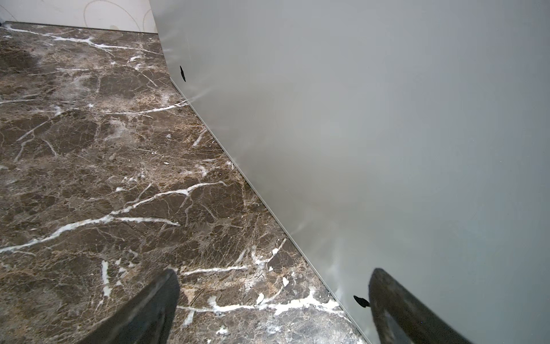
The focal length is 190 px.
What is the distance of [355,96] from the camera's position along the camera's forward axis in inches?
4.17

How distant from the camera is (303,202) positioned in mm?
207

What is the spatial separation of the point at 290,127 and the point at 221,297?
0.215 metres

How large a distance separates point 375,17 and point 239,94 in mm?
145

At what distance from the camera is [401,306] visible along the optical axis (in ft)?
0.234

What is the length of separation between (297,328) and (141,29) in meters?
0.643

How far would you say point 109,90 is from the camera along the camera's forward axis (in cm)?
34.6

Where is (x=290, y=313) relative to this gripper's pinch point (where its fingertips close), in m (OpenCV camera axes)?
(0.024, 0.121, 0.156)

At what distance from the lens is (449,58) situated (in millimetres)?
71

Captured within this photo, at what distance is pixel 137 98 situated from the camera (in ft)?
1.149

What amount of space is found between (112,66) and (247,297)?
456 mm

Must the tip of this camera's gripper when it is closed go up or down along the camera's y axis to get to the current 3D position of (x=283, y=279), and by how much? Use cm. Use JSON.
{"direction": "down", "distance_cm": 8.8}

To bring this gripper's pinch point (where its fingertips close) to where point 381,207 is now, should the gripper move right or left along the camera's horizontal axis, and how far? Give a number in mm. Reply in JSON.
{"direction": "right", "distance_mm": 74}

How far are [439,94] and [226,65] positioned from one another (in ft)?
0.583

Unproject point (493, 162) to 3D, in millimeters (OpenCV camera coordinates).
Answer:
(87, -4, 75)

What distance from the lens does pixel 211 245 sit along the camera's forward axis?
0.878 feet

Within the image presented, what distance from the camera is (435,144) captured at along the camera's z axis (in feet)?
0.286

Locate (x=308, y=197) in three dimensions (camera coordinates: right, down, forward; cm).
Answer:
(3.6, 2.3, 19.3)

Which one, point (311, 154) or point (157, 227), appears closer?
point (311, 154)

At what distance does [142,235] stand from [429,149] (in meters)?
0.311

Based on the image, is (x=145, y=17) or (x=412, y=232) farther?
(x=145, y=17)

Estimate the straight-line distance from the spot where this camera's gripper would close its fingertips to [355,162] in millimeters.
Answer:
86

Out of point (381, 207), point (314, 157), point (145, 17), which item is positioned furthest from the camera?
point (145, 17)

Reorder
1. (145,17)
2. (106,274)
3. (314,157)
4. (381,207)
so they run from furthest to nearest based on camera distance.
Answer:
(145,17) > (106,274) > (314,157) > (381,207)

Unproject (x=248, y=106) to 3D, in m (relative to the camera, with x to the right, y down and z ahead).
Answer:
(-0.024, -0.063, 0.199)

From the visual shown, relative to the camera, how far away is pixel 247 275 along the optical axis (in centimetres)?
26.0
